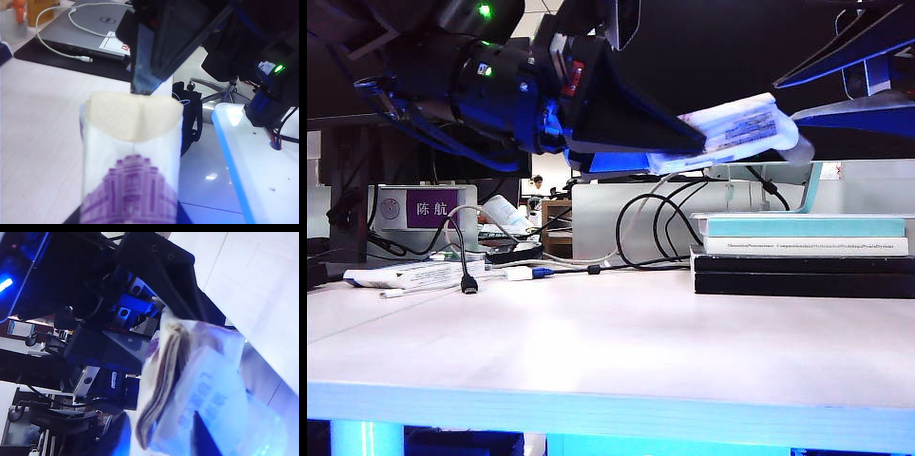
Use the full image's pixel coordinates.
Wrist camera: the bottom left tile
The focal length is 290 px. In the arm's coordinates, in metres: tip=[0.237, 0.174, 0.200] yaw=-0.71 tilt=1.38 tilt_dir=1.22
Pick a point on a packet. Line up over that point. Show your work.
Packet: pixel (218, 393)
Going straight down, the gripper lands at: (189, 421)
Error right in the picture ≈ 0.003 m
Error up in the picture ≈ 0.010 m
Picture right, in the arm's axes = (cos(yaw), sin(yaw)) = (cos(-0.71), sin(-0.71)) = (0.758, -0.652)
Picture up, in the arm's axes = (-sin(yaw), cos(yaw)) = (0.652, 0.758)
Move = error right × picture right + error up × picture up = 0.003 × (0.758, -0.652) + 0.010 × (0.652, 0.758) = (0.009, 0.006) m
Target = tip + move = (0.237, 0.174) + (0.009, 0.006) = (0.246, 0.180) m
Length of the move = √(0.009² + 0.006²) = 0.011 m
Lined up before moving (within 0.02 m)? 0.011 < 0.02, so yes
